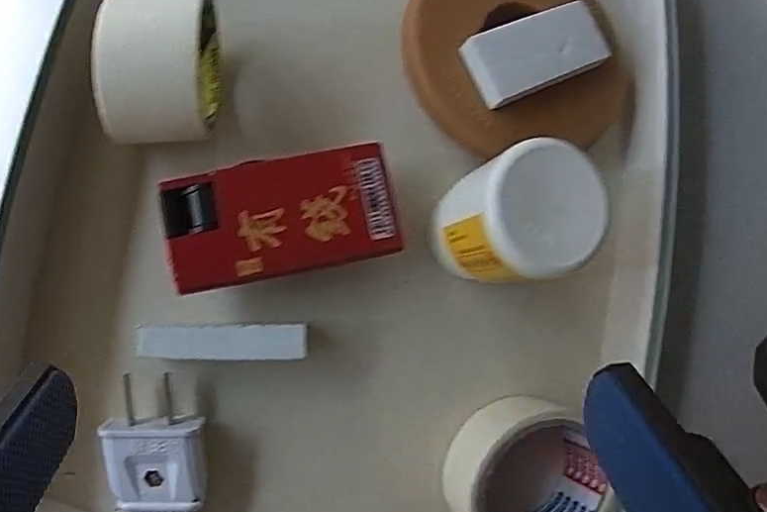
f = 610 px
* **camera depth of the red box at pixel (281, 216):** 0.167 m
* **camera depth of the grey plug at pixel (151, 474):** 0.161 m
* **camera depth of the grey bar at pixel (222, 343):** 0.161 m
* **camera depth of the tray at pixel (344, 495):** 0.178 m
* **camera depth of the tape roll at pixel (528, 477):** 0.184 m
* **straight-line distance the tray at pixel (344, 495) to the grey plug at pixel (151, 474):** 0.061 m
